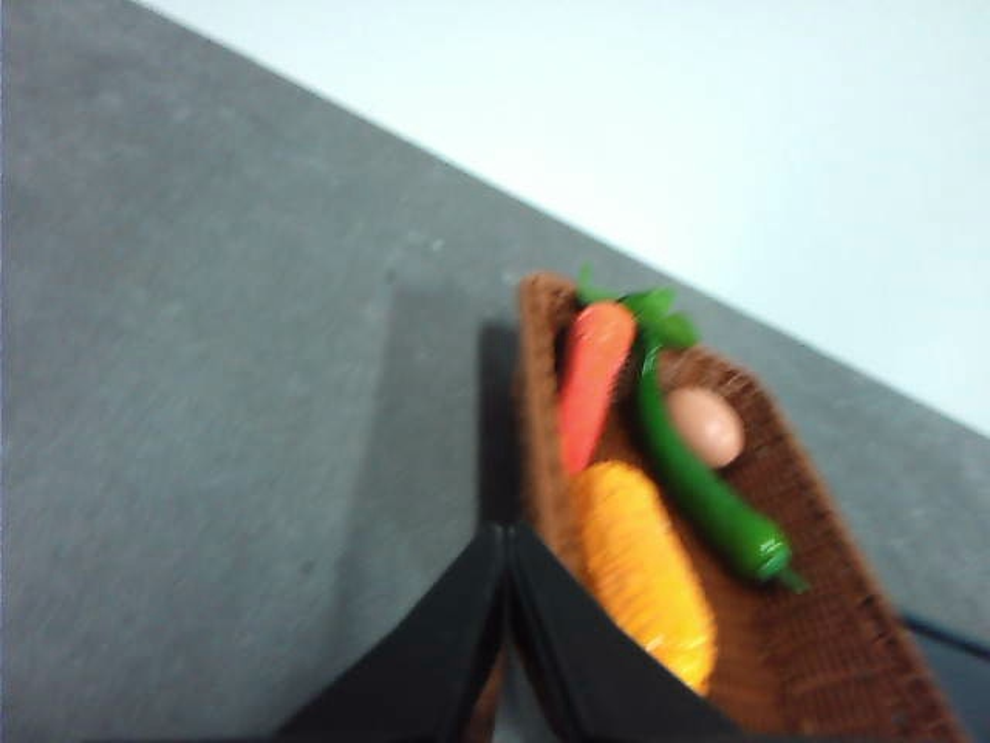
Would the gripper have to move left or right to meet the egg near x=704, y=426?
I'm going with right.
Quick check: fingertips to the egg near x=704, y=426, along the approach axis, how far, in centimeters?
29.5 centimeters or so.
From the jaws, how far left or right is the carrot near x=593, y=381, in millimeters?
Roughly 47 millimeters right.
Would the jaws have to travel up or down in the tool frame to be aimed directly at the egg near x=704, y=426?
To aim directly at the egg near x=704, y=426, the end effector must shift, in its own frame, down.
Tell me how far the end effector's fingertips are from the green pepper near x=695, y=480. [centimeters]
Close to 30.1 centimeters.
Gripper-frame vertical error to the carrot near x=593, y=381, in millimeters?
The up/down move of the end effector in its own frame that lines it up with the carrot near x=593, y=381 is 69 millimeters down.
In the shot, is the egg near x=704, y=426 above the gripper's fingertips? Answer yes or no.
Yes.
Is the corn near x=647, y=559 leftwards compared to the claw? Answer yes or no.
no
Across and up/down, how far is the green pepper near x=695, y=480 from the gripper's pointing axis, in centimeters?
Move the gripper 10.7 centimeters right and 12.8 centimeters down.
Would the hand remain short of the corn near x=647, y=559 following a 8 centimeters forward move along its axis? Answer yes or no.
yes
